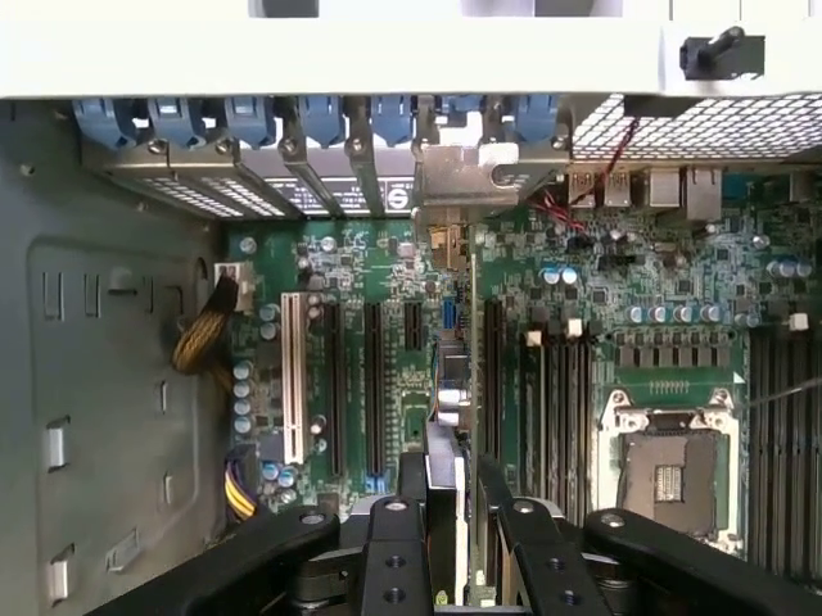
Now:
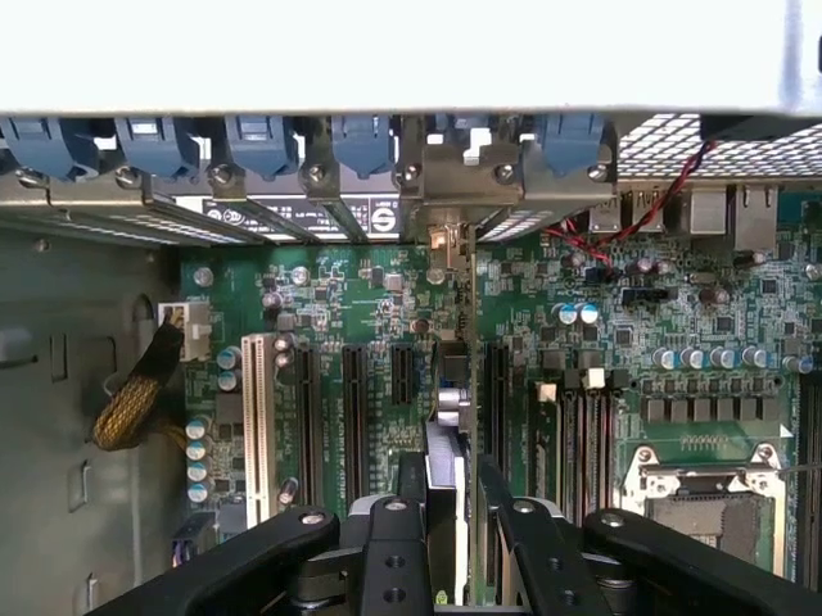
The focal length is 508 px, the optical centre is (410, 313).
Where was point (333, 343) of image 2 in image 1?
[355, 301]
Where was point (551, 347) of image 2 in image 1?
[538, 304]
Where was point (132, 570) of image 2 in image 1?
[193, 481]
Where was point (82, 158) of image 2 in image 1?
[198, 131]
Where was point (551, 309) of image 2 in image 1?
[538, 273]
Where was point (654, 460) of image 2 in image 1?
[626, 401]
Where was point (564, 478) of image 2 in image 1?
[549, 415]
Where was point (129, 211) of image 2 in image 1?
[219, 173]
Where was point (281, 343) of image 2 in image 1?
[314, 298]
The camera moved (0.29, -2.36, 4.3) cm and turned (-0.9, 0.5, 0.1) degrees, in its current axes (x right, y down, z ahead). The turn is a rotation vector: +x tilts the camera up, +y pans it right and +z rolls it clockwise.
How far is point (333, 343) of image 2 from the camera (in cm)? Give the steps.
In image 1: (355, 301)
Lens distortion: small
Without the rotation = (355, 301) rotated by (0.9, -0.5, -0.1) degrees = (350, 293)
Disparity in y = 293 - 343 = -50 px
Pixels from centre = 293 - 313 = -20 px
Depth = (focal length × move down - pixels from centre × move ahead) / disparity = (508 × (-2.36) - (-20) × 4.3) / (-50) = (-1198.88 - (-86)) / (-50) = -1112.88 / (-50) = 22.3 cm
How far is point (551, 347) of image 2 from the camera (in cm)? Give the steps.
In image 1: (538, 304)
Lens distortion: small
Without the rotation = (538, 304) rotated by (0.9, -0.5, -0.1) degrees = (533, 296)
Disparity in y = 296 - 347 = -51 px
Pixels from centre = 296 - 313 = -17 px
Depth = (focal length × move down - pixels from centre × move ahead) / disparity = (508 × (-2.36) - (-17) × 4.3) / (-51) = (-1198.88 - (-73.1)) / (-51) = -1125.78 / (-51) = 22.1 cm
